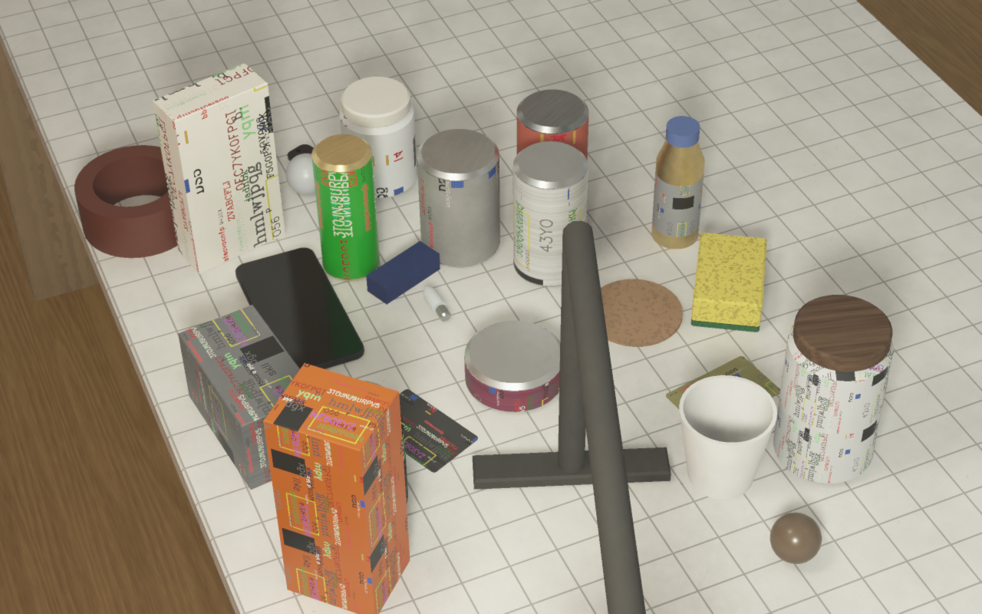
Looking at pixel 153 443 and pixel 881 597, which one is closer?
pixel 881 597

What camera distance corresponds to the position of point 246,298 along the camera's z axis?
160.4 cm

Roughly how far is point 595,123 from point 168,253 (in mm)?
453

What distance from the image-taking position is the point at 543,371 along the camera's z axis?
148.5 centimetres

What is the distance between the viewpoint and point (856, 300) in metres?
1.39

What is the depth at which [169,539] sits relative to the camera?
2288mm

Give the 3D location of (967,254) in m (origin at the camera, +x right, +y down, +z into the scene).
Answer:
(0.442, -0.049, 1.642)

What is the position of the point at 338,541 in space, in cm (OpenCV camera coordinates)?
(-11.1, 17.1, 129.2)

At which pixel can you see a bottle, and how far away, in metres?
[678, 185], 1.600 metres

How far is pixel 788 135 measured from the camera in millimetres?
1778

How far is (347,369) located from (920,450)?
0.49 meters

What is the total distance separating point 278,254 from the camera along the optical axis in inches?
64.56

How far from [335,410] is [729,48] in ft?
2.70

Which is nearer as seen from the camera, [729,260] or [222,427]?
[222,427]

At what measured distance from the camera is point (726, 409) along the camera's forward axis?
4.710ft

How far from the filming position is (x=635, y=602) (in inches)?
39.98

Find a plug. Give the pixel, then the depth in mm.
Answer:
(436, 303), 1580 mm

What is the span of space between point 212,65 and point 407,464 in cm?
61.6

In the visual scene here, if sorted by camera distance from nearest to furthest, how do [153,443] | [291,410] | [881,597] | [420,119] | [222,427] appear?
[291,410] → [881,597] → [222,427] → [420,119] → [153,443]
